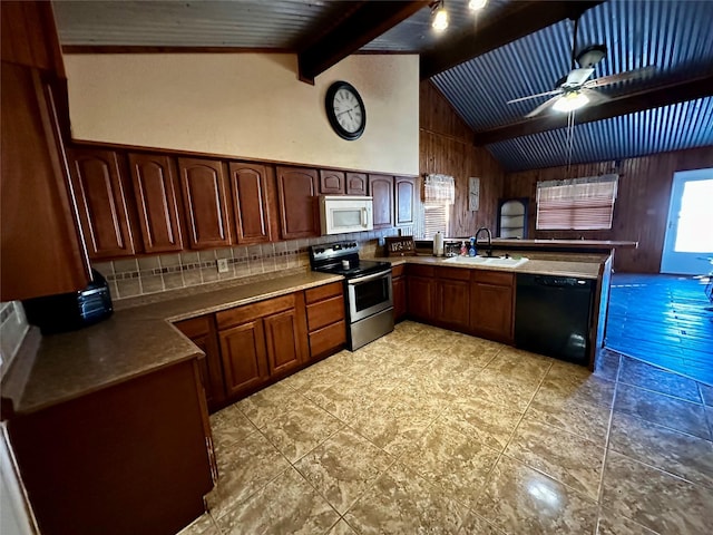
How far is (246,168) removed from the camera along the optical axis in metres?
2.52

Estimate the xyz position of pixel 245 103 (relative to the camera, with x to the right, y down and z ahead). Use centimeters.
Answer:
(-97, -144, 252)

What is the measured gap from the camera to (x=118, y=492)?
123 centimetres

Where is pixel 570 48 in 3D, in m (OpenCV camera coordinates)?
(2.94, -3.00, 3.94)

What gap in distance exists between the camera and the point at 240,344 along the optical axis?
89.6 inches

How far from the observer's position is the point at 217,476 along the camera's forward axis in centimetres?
166

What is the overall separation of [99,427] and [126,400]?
120 millimetres

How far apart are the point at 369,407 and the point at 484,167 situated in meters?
6.47

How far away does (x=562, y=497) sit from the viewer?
1451 millimetres

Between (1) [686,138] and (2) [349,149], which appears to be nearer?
(2) [349,149]

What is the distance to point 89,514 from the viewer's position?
1.17 metres

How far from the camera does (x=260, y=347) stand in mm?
2408

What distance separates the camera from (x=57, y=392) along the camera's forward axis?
1070 millimetres

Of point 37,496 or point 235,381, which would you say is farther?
point 235,381

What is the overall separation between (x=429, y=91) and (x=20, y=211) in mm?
5788

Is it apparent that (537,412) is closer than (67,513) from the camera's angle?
No

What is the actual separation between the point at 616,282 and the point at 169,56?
7.68m

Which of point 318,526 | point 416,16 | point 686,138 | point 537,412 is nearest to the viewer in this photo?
point 318,526

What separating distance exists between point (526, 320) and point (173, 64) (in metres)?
3.77

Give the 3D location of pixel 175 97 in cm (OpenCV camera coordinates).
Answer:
(-136, -127, 216)

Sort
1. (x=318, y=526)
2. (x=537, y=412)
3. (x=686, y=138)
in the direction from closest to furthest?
(x=318, y=526) → (x=537, y=412) → (x=686, y=138)

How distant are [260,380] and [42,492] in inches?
56.0

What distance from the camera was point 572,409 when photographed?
6.82 feet
